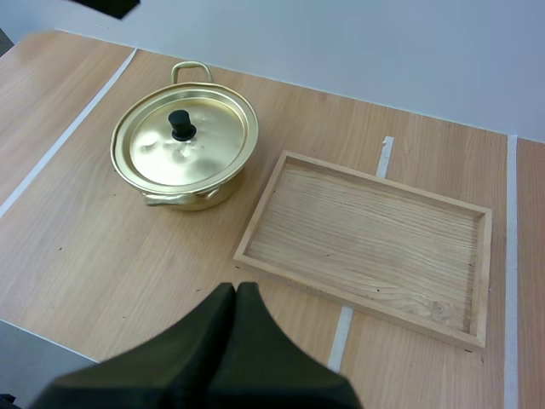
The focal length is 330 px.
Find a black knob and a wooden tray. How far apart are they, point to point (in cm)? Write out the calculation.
Black knob: at (184, 131), depth: about 36.6 cm
Wooden tray: at (398, 251), depth: about 37.5 cm
Offset in the image plane: about 27.5 cm
Depth offset = 37.5 - 36.6 = 0.9 cm
Distance = sqrt(offset in the image plane^2 + depth offset^2) = sqrt(27.5^2 + 0.9^2) = 27.5 cm
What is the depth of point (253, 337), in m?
0.077
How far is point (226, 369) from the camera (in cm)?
6.1
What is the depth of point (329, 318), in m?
0.349
